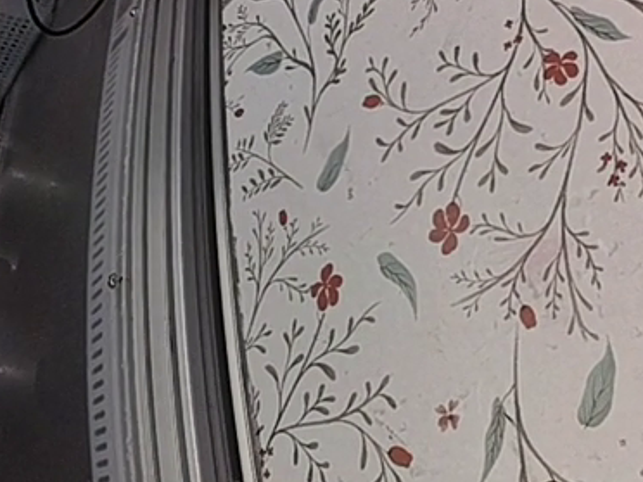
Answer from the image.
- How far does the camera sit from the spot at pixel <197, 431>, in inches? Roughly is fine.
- 12 inches
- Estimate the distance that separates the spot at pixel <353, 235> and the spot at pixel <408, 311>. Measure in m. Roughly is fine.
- 0.05 meters
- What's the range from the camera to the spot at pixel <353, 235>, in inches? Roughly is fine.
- 10 inches
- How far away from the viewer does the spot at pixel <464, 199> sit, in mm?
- 214 millimeters
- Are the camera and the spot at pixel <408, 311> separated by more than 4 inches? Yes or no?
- yes
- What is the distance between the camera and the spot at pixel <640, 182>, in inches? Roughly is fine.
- 7 inches
